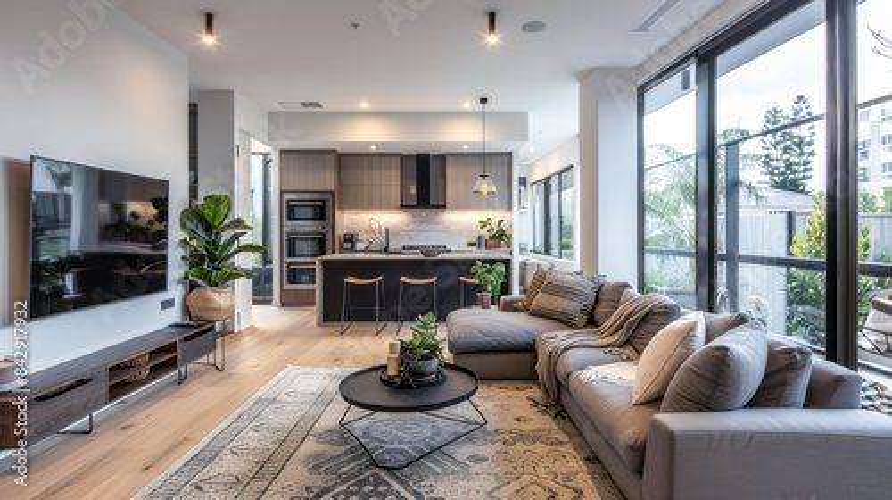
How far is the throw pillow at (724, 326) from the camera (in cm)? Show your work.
Opposite edges: (705, 320), (751, 319)
True size ~ 23.1 cm
Size in pixels = sqrt((751 - 705)**2 + (320 - 319)**2) = 46 px
Focal length ~ 460 px
Depth = focal length * true size / size in pixels = 460 * 23.1 / 46 = 231.0 cm
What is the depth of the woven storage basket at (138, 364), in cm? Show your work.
Opposite edges: (148, 353), (124, 381)
True size ~ 26.7 cm
Size in pixels = sqrt((148 - 124)**2 + (381 - 353)**2) = 37 px
Depth = focal length * true size / size in pixels = 460 * 26.7 / 37 = 331.9 cm
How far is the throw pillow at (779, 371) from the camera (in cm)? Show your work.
Opposite edges: (783, 336), (764, 407)
True size ~ 29.1 cm
Size in pixels = sqrt((783 - 764)**2 + (407 - 336)**2) = 73 px
Depth = focal length * true size / size in pixels = 460 * 29.1 / 73 = 183.4 cm
